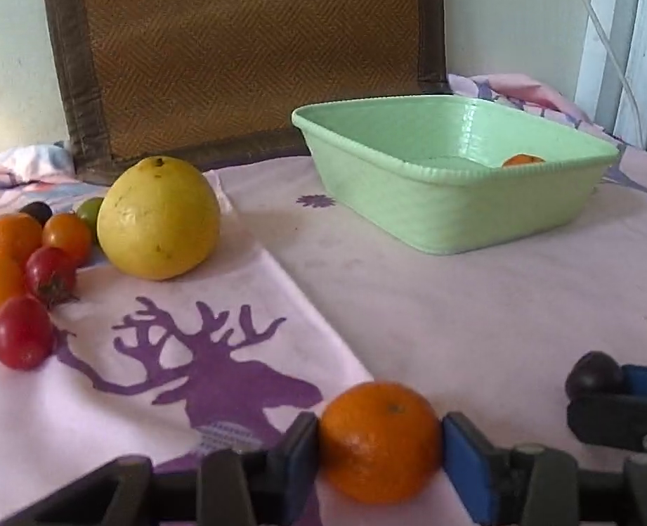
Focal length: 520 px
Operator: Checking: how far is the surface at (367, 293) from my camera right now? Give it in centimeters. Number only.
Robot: 24.4
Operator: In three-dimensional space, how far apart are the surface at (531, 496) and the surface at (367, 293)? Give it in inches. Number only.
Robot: 6.7
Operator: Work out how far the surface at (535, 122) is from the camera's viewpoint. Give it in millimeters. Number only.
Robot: 359
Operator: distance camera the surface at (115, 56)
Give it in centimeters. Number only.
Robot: 42.2
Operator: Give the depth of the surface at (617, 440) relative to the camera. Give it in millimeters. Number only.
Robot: 142
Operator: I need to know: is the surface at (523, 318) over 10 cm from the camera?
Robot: yes
